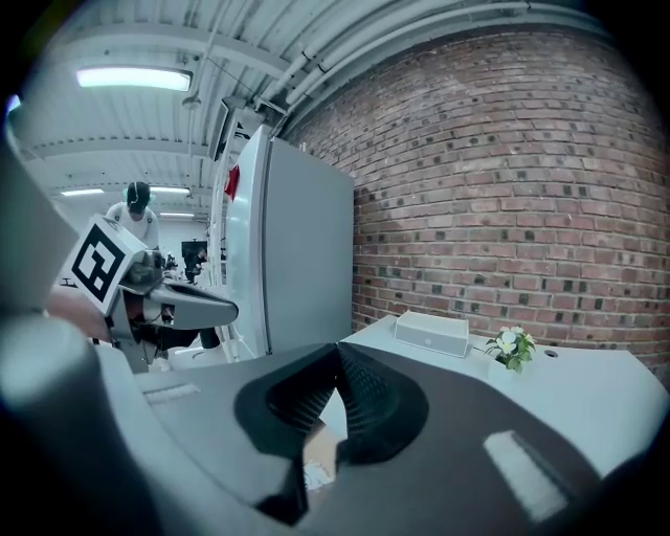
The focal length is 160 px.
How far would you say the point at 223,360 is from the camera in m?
1.228

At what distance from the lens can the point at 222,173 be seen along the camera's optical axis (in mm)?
751

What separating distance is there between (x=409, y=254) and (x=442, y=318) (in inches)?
12.29

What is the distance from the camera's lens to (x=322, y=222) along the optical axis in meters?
0.677

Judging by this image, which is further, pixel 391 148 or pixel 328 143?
pixel 328 143

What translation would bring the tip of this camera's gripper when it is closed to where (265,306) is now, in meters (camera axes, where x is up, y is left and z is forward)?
(-0.084, 0.233, 0.403)

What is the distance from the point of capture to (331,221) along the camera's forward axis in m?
0.715

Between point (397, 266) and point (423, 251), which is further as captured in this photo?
point (397, 266)

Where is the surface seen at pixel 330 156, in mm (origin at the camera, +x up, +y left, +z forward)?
(811, 36, 1029)

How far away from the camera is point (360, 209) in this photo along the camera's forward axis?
0.871 metres

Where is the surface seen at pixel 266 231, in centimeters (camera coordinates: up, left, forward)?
(11.5, 22.8, 49.4)

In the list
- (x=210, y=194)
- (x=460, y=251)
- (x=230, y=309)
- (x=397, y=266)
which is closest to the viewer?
(x=230, y=309)

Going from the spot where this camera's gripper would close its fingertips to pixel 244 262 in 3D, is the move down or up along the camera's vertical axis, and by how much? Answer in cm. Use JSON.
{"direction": "up", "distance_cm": 6.7}

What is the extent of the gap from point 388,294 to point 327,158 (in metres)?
1.049

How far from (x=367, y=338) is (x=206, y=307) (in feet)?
1.762

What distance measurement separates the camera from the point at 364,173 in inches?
32.82

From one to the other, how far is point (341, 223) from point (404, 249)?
1.077 ft

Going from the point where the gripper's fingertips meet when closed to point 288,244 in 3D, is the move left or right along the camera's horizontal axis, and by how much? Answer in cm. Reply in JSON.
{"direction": "left", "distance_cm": 16.4}

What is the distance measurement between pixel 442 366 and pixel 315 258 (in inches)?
23.06

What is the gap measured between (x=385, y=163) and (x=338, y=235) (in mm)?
468

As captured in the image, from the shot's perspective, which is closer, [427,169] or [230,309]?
[230,309]

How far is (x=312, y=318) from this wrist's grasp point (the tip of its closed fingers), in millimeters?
595

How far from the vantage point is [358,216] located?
2.907 ft

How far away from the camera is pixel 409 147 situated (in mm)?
631

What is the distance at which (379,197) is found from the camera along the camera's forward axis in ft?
2.562

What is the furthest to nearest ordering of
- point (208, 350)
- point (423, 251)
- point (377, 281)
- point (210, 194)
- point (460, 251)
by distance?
point (210, 194) > point (208, 350) > point (377, 281) > point (423, 251) > point (460, 251)

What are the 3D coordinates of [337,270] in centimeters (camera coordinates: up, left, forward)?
(-2.1, -1.2, 76.6)
